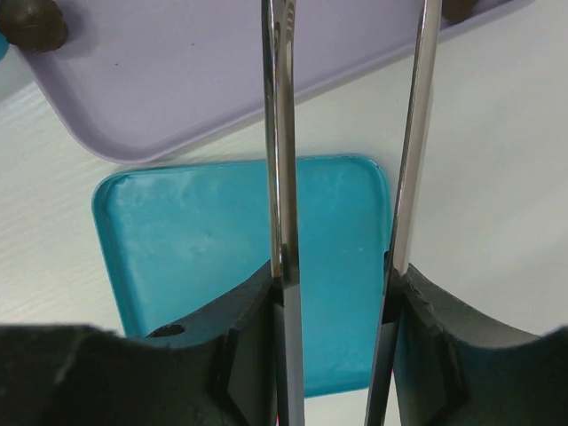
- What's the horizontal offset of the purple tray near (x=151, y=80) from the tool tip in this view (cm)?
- From here, 10.9 cm left.
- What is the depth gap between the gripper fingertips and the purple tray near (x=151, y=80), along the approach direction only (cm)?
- I'd say 11.9 cm.
